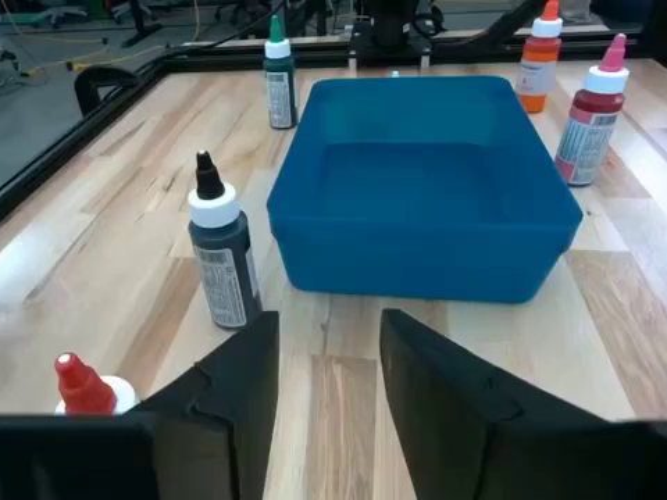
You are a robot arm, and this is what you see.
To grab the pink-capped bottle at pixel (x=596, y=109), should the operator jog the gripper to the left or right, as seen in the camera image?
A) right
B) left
A

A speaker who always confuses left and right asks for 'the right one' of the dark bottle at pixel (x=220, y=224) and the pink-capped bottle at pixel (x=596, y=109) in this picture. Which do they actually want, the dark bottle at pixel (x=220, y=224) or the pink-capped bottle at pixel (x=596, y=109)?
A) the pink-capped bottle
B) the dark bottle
B

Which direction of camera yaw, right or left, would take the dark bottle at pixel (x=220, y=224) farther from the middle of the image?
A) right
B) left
A

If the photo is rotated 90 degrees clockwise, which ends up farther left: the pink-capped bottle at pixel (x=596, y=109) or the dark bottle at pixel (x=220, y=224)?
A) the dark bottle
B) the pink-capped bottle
A

